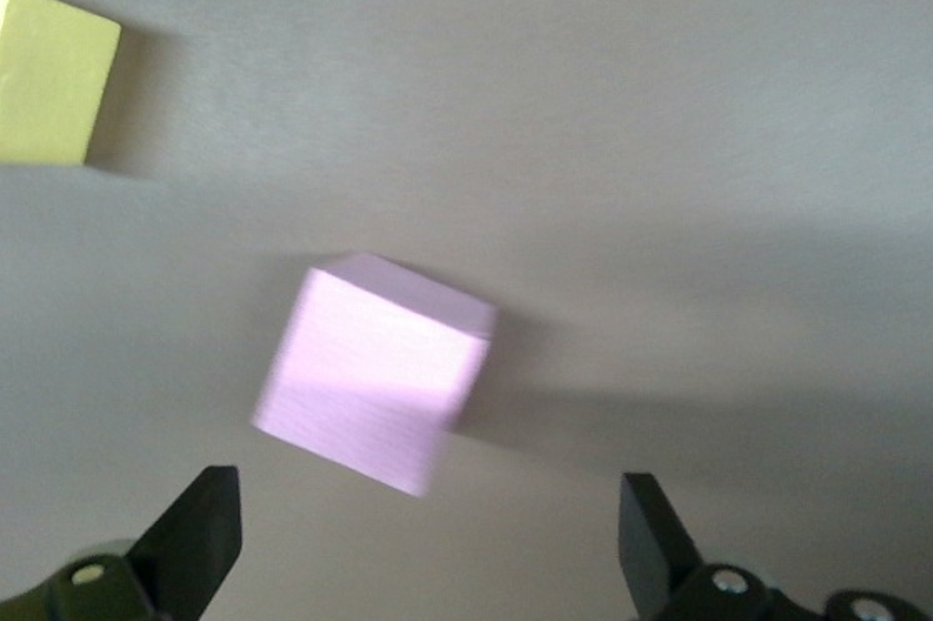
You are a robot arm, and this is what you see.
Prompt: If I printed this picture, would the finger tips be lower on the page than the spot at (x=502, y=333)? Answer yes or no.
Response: yes

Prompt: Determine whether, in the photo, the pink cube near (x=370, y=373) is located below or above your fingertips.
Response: above

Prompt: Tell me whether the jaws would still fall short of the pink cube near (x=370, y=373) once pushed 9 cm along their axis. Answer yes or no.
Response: no

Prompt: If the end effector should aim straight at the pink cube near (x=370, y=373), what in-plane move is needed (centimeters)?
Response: 2.3 cm left, 2.1 cm up

